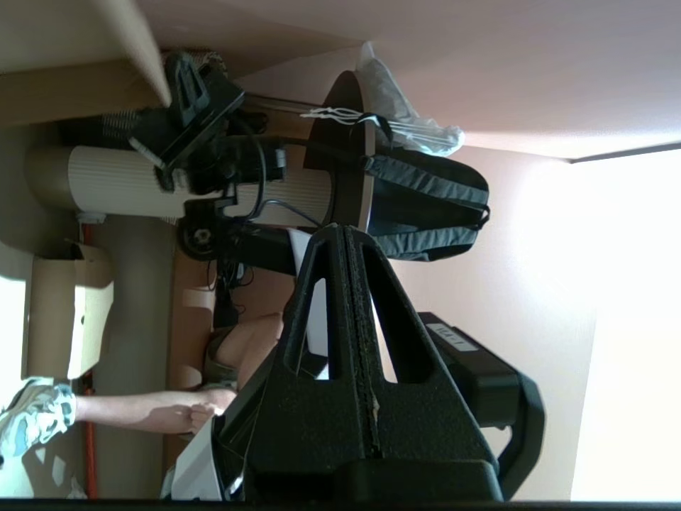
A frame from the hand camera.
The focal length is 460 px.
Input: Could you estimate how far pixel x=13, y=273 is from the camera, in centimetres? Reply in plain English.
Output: The range from the camera to pixel x=13, y=273 is 85.4 centimetres.
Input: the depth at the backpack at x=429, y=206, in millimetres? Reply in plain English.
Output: The estimated depth of the backpack at x=429, y=206 from the camera is 941 millimetres.
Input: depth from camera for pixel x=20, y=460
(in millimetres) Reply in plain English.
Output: The camera is separated from pixel x=20, y=460 by 954 millimetres.
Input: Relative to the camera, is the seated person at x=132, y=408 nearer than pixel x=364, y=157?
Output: No.
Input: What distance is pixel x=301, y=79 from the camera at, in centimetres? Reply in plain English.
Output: Pixel x=301, y=79 appears at a camera distance of 117.9 centimetres.
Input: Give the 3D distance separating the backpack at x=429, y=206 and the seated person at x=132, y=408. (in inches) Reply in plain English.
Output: The Euclidean distance from the backpack at x=429, y=206 to the seated person at x=132, y=408 measures 34.5 inches.
